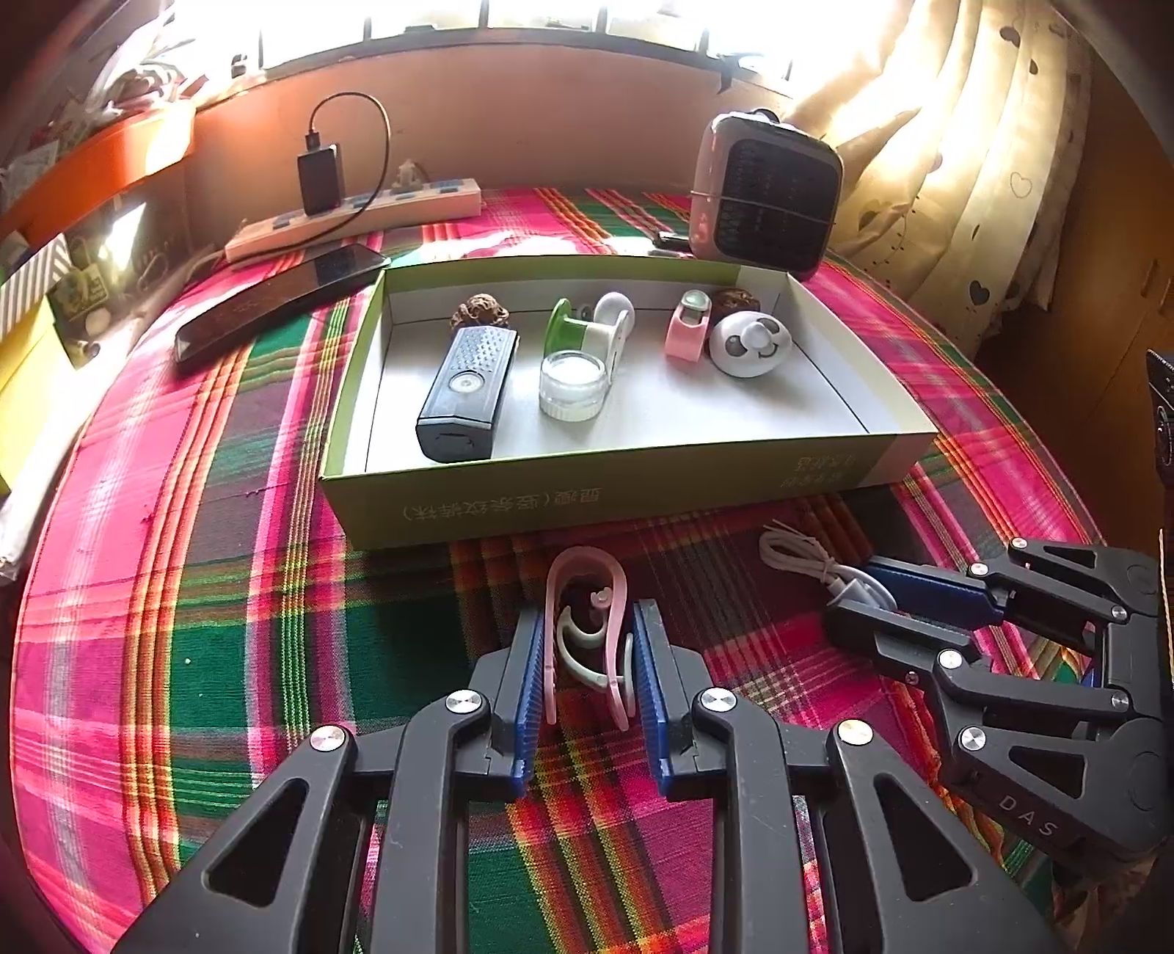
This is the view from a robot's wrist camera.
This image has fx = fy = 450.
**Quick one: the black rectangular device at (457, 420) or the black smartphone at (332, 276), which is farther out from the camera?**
The black smartphone

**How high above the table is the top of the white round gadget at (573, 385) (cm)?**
About 2.1cm

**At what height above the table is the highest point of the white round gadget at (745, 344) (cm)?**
About 2.9cm

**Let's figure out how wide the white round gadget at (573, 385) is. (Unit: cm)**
About 2.7cm

